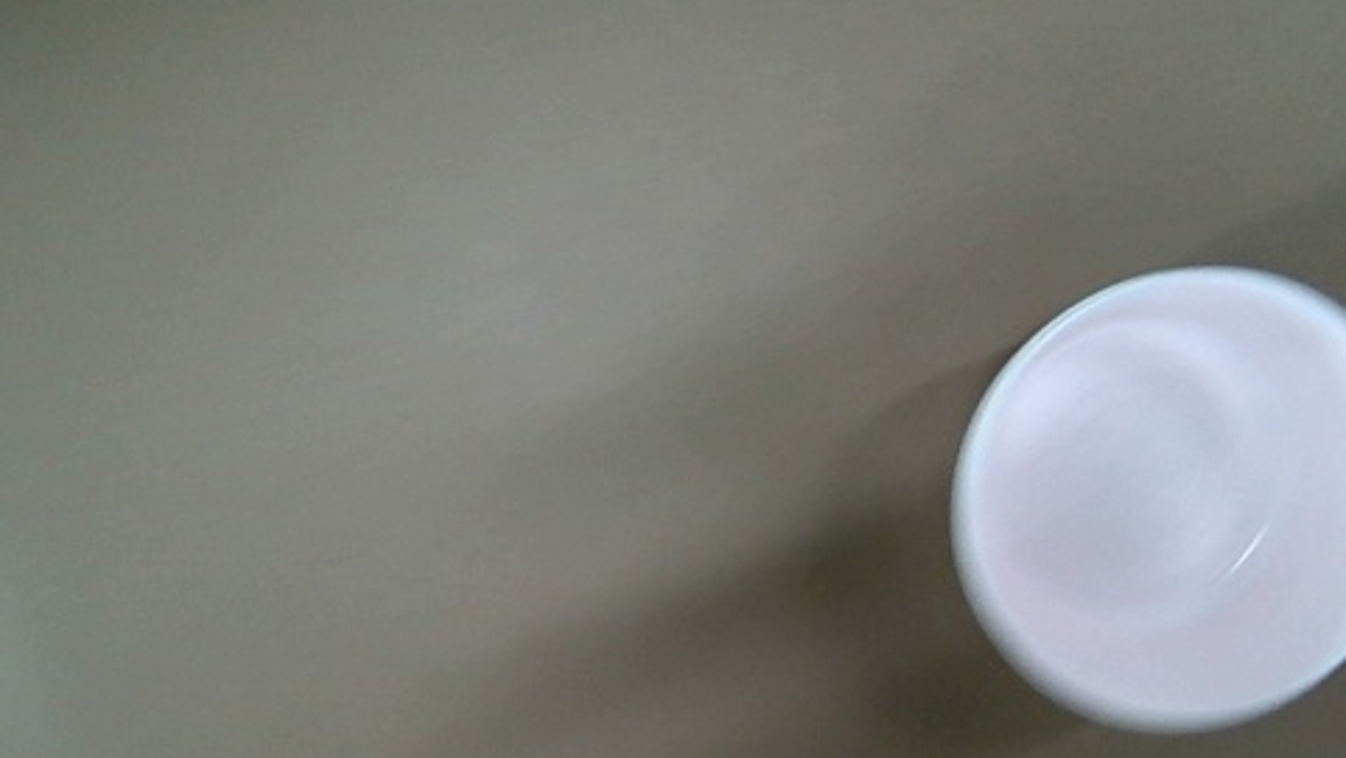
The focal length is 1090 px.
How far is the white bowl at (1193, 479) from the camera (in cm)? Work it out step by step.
Physical size ≈ 12.4 cm
Opposite edges: (1189, 269), (1189, 728)
Size in pixels = 728 - 269 = 459 px
Depth = focal length · physical size / size in pixels = 1090 · 12.4 / 459 = 29.4 cm
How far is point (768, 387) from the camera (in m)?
0.326
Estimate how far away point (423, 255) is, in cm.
32.1
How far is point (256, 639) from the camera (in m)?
0.339
